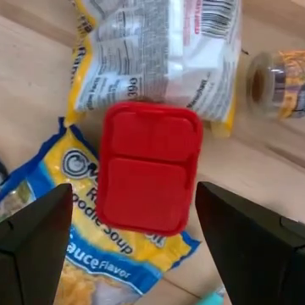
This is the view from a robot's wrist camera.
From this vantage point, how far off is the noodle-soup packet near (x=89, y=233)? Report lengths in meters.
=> Approximately 0.187 meters.
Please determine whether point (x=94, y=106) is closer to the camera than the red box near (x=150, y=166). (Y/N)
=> N
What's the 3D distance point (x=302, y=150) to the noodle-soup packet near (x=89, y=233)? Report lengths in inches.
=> Straight line: 6.3 inches.
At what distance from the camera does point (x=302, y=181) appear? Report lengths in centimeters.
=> 21.6 centimeters from the camera.
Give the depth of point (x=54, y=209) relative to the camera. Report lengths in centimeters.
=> About 8.0 centimeters.
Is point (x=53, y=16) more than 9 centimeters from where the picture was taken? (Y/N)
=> Y
